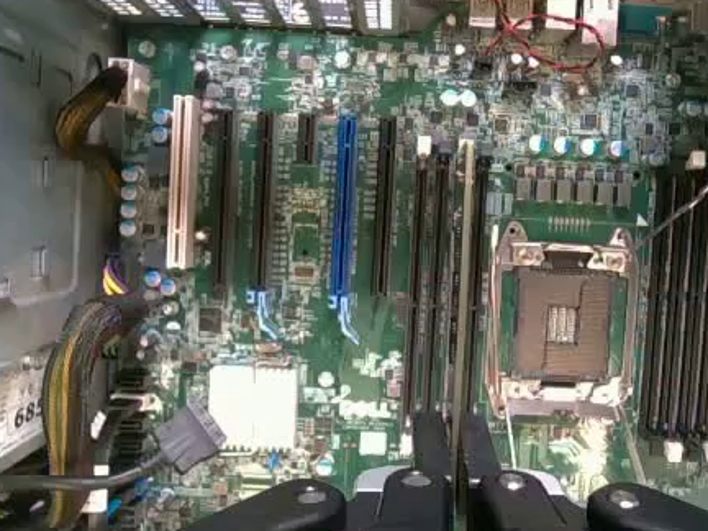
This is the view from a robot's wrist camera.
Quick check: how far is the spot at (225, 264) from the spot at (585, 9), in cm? 21.1
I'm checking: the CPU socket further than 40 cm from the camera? Nope.
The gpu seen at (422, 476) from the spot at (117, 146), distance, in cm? No gpu in view.
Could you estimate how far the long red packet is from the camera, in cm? Not in this picture.
